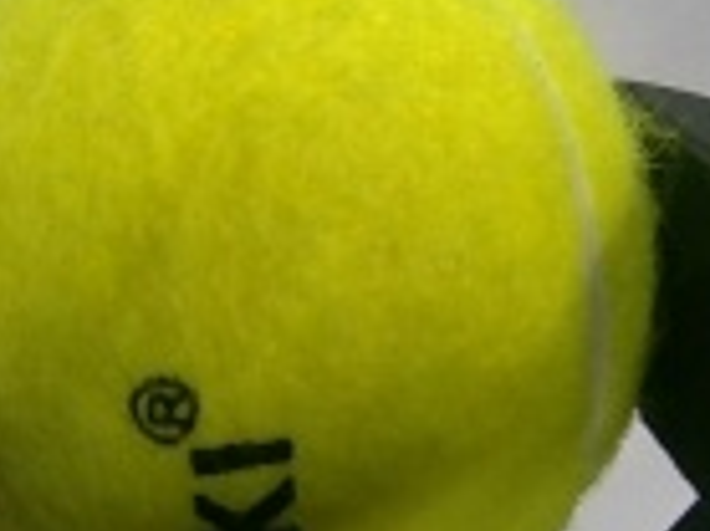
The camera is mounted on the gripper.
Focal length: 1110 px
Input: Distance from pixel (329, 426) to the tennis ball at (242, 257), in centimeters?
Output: 1.1
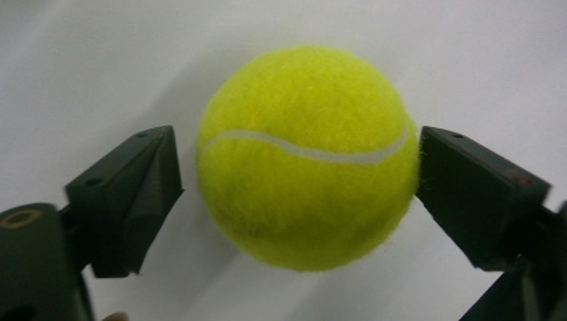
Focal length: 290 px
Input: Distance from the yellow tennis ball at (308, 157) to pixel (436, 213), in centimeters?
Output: 4.7
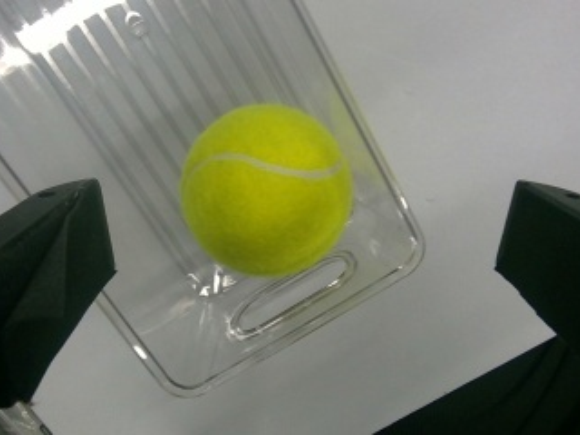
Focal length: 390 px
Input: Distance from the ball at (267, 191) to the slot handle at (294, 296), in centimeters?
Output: 9.7
